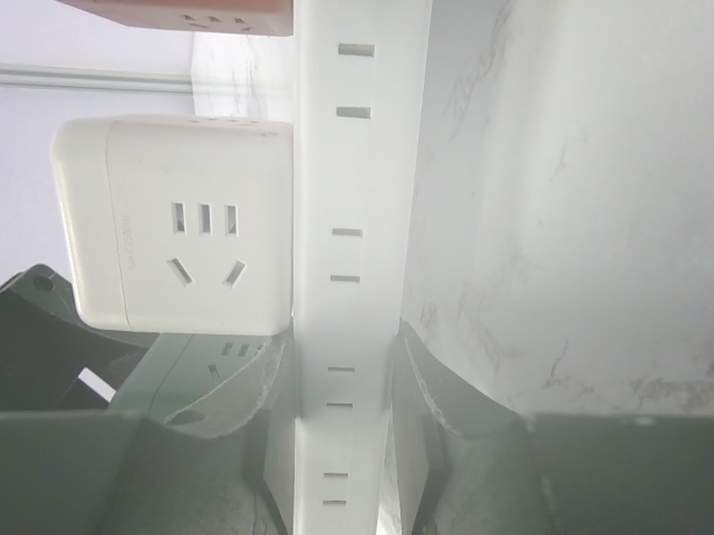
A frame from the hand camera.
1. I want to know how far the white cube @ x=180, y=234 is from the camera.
approximately 11.0 centimetres
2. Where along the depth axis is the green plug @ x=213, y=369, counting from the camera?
approximately 15.6 centimetres
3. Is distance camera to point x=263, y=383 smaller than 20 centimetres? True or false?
true
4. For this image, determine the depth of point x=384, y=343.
approximately 12.2 centimetres
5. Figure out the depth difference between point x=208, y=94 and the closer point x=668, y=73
approximately 57.6 centimetres
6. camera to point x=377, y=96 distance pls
approximately 10.0 centimetres
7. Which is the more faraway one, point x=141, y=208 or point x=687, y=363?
point x=141, y=208
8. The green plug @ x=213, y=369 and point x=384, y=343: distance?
approximately 7.0 centimetres
